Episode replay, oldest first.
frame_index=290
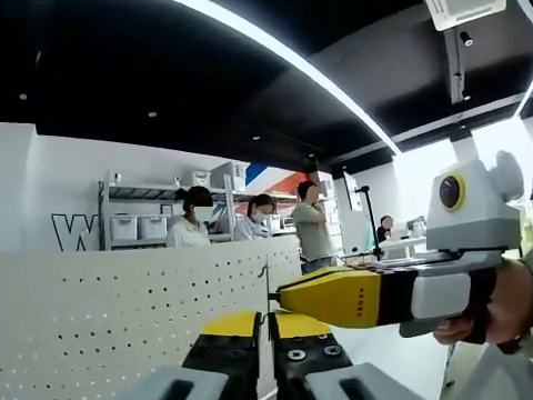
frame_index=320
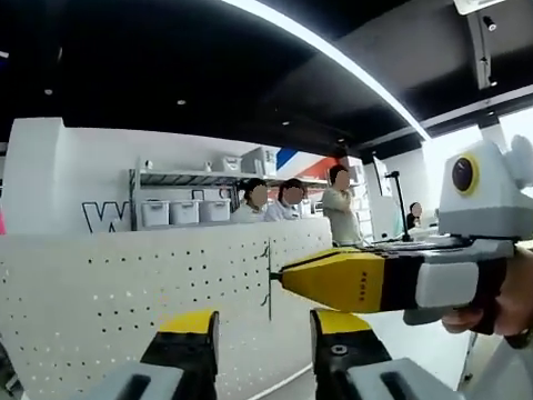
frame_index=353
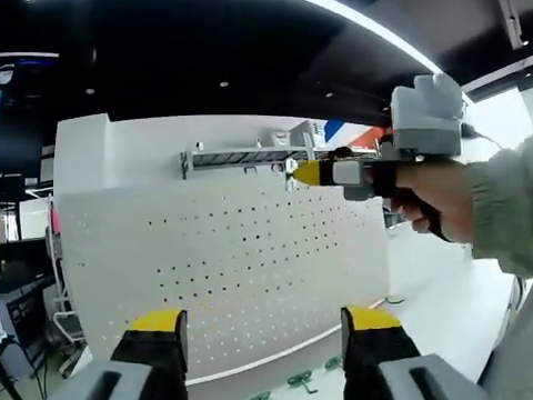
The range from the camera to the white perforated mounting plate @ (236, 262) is 0.39 m.
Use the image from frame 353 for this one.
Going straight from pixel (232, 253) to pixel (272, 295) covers 0.11 m.
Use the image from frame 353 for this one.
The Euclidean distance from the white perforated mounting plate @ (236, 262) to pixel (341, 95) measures 3.79 m.
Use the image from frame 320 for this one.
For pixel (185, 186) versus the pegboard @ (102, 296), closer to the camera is the pegboard @ (102, 296).
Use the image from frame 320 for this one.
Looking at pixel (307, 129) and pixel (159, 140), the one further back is pixel (307, 129).
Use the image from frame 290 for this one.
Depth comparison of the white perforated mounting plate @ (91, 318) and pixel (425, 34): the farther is pixel (425, 34).
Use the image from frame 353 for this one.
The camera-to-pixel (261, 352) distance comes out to 0.39 m.
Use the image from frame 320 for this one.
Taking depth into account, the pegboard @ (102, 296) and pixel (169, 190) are 2.72 m apart.
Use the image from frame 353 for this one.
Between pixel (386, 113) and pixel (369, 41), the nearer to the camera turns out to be pixel (369, 41).
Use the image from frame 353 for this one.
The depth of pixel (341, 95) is 3.45 m.
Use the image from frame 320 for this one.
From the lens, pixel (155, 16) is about 1.44 m away.
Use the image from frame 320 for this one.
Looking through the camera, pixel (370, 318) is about 0.68 m away.
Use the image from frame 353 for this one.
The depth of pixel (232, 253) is 0.39 m.
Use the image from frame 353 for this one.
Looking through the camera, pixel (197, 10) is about 1.61 m away.
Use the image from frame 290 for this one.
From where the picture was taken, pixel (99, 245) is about 2.10 m away.
